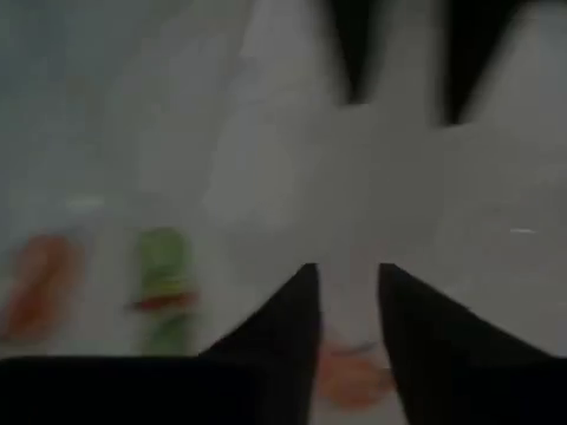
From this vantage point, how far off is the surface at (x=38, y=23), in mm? 281
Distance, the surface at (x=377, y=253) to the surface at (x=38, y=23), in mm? 282
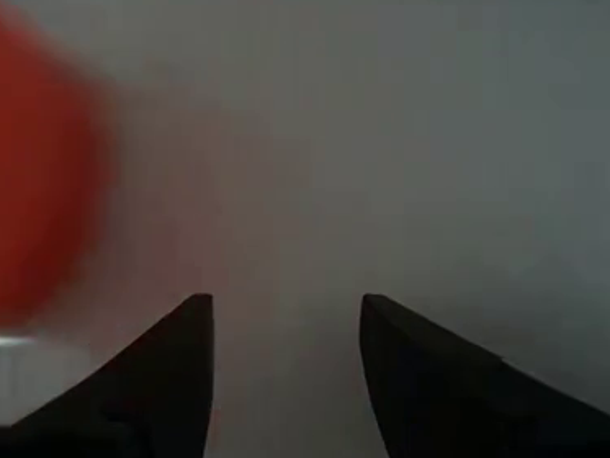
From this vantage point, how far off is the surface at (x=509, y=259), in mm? 124
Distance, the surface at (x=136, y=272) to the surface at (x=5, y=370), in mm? 63
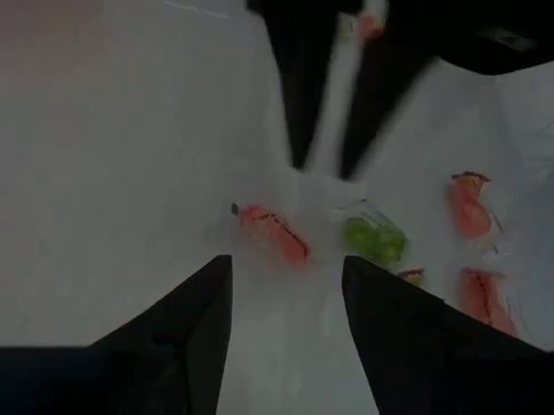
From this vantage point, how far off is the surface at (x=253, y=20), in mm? 340
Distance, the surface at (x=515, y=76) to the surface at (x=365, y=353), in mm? 414
